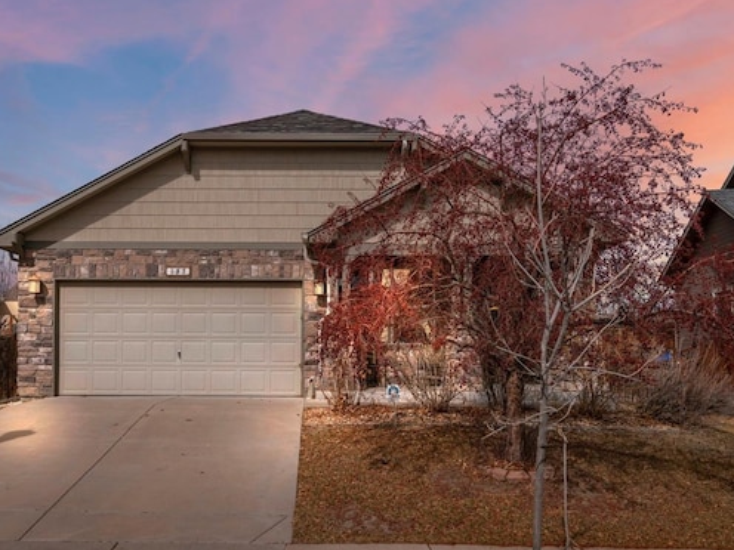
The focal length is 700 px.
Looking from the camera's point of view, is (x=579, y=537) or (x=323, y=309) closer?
(x=579, y=537)

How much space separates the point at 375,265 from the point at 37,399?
787 cm

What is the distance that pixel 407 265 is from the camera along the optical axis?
336 inches

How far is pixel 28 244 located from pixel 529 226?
9.91m

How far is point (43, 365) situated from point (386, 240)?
8027 millimetres

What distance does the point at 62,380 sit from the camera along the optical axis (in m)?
13.0

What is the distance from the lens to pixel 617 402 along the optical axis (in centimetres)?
1198

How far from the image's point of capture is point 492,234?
7.95 m

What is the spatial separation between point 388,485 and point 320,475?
91 centimetres

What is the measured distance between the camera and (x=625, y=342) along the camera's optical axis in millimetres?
8108

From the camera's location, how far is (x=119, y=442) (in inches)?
387

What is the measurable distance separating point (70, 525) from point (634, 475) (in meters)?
6.48

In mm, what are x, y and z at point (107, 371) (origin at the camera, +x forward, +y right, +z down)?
(13027, -4919, 1835)

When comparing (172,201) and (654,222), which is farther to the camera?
(172,201)

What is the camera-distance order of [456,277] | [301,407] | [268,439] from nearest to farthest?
[456,277]
[268,439]
[301,407]

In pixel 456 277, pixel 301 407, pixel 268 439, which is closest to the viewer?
pixel 456 277

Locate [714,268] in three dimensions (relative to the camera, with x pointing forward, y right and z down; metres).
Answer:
(7.57, 3.65, -0.07)

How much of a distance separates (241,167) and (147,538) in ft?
26.9

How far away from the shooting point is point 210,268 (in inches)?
516

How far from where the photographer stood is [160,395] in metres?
13.0

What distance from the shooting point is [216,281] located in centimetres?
1315

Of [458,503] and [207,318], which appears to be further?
[207,318]

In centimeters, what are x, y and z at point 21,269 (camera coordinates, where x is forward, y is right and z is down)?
(1303, -659, -10)
